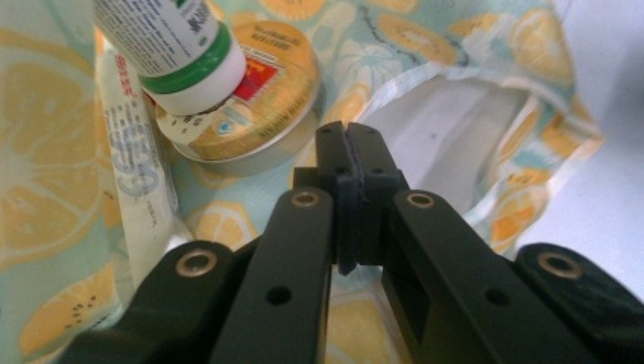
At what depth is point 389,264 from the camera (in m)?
0.092

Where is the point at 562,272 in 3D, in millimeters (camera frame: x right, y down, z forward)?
(46, 17, 62)

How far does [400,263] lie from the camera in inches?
3.34

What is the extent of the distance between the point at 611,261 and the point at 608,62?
14.8 cm

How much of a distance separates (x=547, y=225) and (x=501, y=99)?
3.09 inches

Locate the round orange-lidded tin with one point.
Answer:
(258,103)

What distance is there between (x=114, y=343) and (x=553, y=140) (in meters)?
0.225

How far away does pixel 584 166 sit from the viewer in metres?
0.196

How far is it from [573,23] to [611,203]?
0.142 m

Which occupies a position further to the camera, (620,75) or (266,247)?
(620,75)

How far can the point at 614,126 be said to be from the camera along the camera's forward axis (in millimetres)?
213

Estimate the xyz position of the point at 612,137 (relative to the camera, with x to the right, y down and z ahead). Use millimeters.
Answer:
(186, -29, 209)

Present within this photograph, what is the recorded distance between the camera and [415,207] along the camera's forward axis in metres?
0.079

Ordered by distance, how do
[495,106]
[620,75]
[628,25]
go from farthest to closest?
[628,25]
[620,75]
[495,106]

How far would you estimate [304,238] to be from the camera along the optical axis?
0.221ft

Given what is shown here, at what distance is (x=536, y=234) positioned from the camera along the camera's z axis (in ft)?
0.574

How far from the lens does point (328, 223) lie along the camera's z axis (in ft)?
0.239

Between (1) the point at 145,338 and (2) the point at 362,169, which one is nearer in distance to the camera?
(1) the point at 145,338
